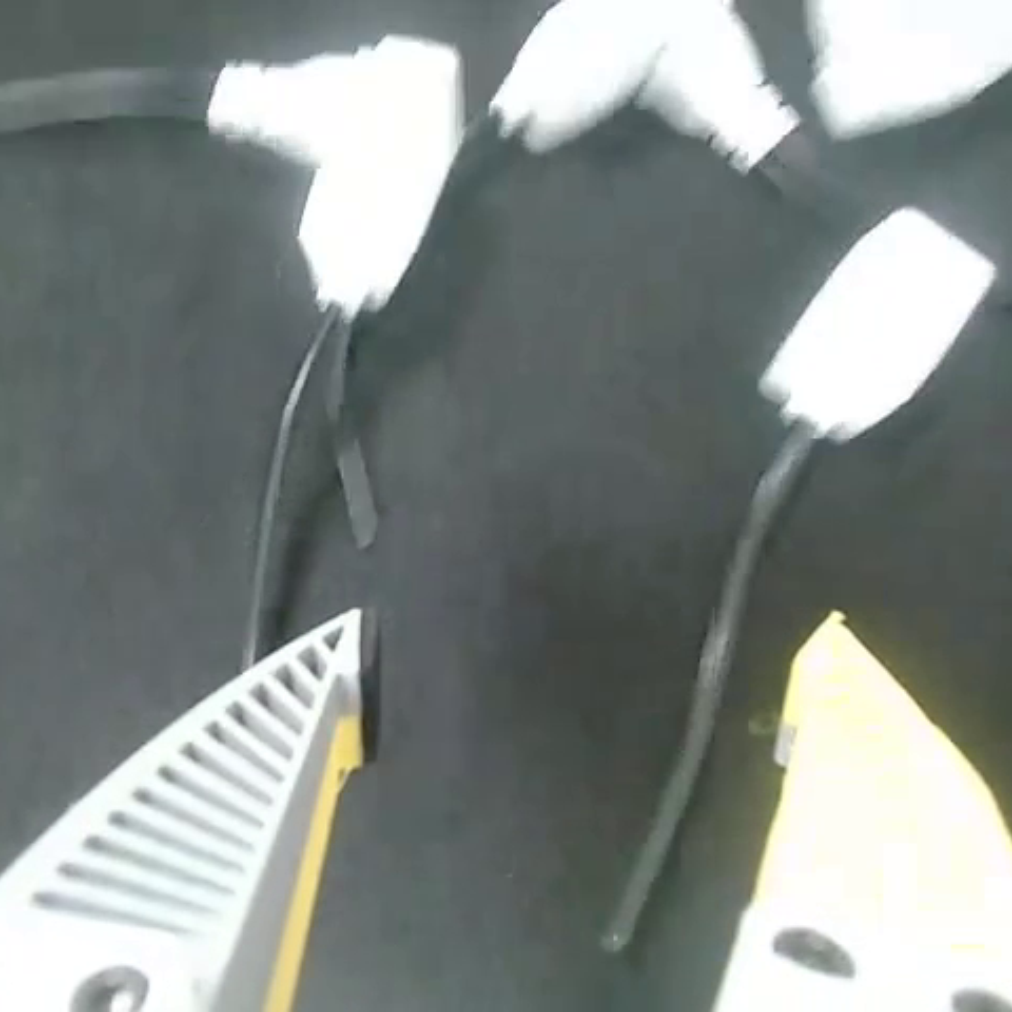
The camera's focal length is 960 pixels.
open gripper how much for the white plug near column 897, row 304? 33 mm
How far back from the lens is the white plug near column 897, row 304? 244 mm
